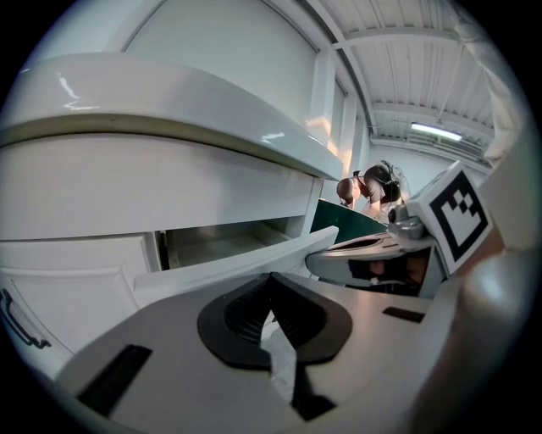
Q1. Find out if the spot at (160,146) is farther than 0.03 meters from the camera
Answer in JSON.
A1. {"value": true}

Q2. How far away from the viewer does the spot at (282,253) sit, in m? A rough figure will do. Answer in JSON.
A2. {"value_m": 0.12}

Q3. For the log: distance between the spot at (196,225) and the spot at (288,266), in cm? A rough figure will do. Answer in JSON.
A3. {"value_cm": 11}

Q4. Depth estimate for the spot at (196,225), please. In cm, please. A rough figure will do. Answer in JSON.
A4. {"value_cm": 13}

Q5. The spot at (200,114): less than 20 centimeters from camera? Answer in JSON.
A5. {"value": true}

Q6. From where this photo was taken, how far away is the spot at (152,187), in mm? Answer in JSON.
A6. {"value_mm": 87}

